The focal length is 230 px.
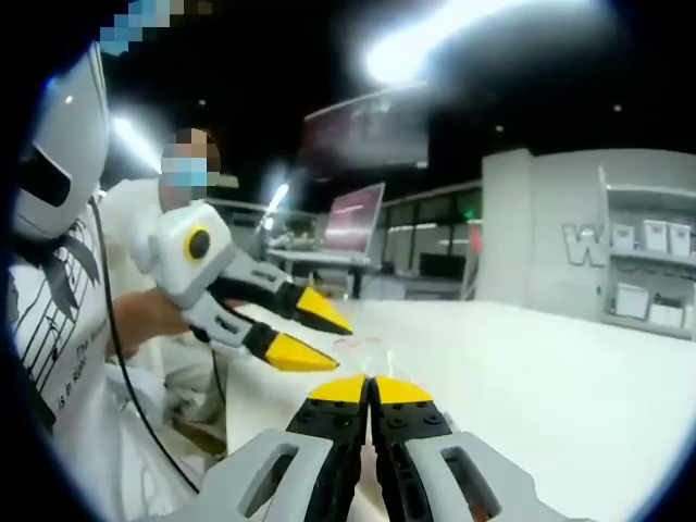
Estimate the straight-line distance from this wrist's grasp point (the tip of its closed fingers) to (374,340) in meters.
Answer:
0.25

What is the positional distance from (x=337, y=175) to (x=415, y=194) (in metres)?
4.04

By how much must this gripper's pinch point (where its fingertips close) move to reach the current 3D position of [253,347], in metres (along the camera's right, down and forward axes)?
(-0.094, 0.003, 0.024)

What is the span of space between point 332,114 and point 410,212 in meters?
3.94

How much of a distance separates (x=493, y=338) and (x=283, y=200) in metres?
4.97

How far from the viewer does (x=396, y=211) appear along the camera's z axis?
15.916 ft

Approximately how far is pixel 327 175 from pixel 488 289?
2490mm

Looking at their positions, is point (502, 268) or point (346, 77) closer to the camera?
point (346, 77)

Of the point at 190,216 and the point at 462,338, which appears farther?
the point at 462,338

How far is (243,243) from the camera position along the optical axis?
14.280 feet

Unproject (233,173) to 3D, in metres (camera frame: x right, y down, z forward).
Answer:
(-2.781, -2.053, 4.008)

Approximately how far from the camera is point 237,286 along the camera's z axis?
18.0 cm

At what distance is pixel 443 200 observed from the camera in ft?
12.89

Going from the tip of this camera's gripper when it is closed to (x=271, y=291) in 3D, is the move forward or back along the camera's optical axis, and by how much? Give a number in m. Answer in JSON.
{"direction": "forward", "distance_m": 0.043}

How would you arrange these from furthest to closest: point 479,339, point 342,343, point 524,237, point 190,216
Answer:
point 524,237 → point 479,339 → point 342,343 → point 190,216

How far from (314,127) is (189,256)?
938 millimetres

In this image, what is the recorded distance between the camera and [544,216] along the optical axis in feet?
7.06

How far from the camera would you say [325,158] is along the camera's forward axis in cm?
81.3

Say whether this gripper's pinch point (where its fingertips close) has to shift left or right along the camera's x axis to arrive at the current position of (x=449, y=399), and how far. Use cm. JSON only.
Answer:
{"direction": "right", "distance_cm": 7.6}

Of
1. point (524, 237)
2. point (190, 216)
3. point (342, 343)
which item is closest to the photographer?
point (190, 216)

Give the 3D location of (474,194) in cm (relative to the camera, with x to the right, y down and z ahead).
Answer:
(184.5, -126.9, 339.3)

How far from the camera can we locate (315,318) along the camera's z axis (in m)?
0.16

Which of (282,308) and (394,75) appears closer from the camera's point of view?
(282,308)

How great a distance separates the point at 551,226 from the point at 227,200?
5.66 m

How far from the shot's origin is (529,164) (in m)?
2.13

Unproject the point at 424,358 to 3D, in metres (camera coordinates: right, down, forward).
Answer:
(0.088, 0.128, 0.309)

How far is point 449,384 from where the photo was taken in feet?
0.76
